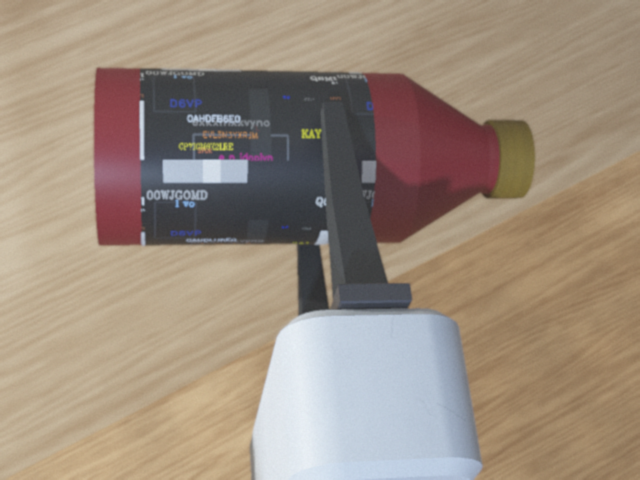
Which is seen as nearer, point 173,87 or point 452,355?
point 452,355

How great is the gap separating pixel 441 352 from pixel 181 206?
0.111 meters

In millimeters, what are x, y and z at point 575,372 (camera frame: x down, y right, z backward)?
(91, 175, -695)

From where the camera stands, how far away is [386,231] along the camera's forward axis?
36.1cm

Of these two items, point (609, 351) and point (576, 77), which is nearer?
point (609, 351)

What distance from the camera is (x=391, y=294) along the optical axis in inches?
10.96

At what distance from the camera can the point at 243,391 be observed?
0.687 m

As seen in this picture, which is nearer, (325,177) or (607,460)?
(325,177)

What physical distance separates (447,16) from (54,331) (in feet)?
2.952

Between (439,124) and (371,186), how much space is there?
3.4cm

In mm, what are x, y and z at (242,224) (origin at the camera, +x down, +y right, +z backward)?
(-5, -27, -348)

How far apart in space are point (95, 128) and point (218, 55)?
1.516 metres

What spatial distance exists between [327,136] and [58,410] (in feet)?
4.117

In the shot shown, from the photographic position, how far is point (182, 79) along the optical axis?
346mm

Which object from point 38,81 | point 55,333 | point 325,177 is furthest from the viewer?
point 38,81

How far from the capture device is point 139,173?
0.332 metres

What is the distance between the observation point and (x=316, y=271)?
38.6 cm

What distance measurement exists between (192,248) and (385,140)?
1.297 metres

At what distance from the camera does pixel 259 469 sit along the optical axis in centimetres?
33.2

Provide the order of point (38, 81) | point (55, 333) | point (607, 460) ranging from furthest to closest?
point (38, 81), point (55, 333), point (607, 460)

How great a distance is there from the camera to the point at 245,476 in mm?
659

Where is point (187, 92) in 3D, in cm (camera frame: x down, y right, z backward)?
(-5.0, -4.5, -34.1)

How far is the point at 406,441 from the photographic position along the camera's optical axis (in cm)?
25.9
